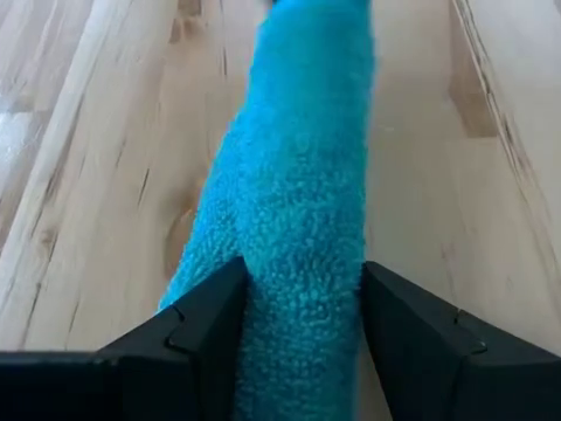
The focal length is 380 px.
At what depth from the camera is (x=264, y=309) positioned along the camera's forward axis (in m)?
0.096

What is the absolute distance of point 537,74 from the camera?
0.146 meters

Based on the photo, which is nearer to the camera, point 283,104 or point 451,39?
point 283,104

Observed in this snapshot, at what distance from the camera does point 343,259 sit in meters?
0.101

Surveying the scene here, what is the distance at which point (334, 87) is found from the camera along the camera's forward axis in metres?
0.120

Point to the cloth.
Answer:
(296, 222)

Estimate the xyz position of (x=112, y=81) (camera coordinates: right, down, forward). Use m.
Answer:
(-0.069, -0.053, 0.154)

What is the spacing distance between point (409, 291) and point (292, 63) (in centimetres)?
8.1

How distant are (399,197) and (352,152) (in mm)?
24

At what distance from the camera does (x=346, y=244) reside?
0.102m

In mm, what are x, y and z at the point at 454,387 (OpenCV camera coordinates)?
(28, 29, 61)

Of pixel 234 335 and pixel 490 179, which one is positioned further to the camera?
pixel 490 179

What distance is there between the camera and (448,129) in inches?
5.37

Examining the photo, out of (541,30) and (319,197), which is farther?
(541,30)

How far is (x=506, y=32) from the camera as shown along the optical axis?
156 millimetres

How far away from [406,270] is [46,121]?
144 millimetres

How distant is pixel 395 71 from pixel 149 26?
0.110 meters

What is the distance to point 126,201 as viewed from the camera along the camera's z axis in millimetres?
127
